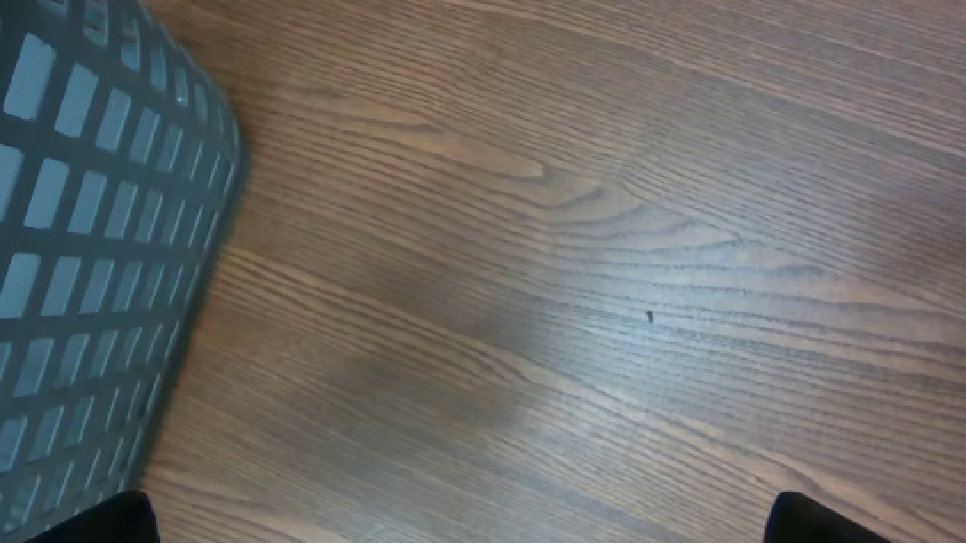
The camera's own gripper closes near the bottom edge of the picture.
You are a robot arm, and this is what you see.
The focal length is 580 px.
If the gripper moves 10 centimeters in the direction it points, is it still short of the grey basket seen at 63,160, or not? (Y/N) Y
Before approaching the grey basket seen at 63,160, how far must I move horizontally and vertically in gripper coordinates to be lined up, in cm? 14.9 centimeters left, 3.1 centimeters up
